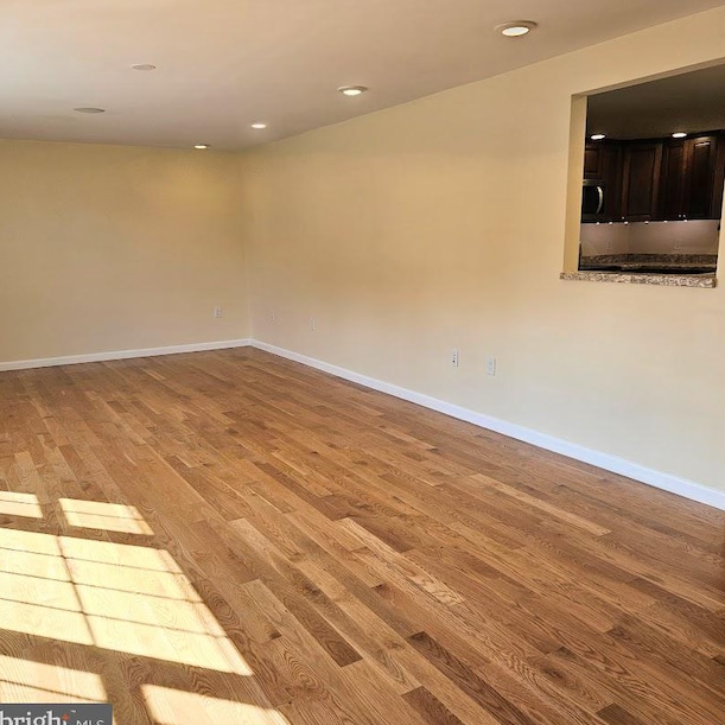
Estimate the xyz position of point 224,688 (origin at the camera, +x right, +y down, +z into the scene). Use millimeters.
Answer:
(-408, 968, 1878)

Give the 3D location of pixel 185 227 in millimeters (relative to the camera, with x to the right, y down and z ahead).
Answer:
(-2007, -1536, 7205)

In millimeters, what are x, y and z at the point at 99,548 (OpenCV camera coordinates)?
(-1149, 813, 2770)

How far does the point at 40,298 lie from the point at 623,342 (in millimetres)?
5715

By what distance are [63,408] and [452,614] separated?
3910 mm

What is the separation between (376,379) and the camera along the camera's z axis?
552cm

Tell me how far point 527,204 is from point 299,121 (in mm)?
2438

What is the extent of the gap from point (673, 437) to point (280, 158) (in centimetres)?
483

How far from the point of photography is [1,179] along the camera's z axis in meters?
6.19

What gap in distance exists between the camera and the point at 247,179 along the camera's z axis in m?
7.32

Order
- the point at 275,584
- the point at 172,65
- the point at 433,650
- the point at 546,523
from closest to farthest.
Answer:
the point at 433,650, the point at 275,584, the point at 546,523, the point at 172,65

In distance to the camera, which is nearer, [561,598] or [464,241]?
[561,598]

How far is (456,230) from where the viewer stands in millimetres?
4441

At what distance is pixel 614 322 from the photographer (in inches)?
136

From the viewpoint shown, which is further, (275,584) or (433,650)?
(275,584)

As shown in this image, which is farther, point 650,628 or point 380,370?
point 380,370

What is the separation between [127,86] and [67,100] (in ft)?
2.25

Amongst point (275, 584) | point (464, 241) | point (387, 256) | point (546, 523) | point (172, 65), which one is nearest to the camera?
point (275, 584)

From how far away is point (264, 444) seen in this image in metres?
4.13

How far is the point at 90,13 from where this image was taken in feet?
8.96

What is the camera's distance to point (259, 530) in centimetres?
292

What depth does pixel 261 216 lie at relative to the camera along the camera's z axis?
7126mm

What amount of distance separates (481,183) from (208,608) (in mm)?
3116
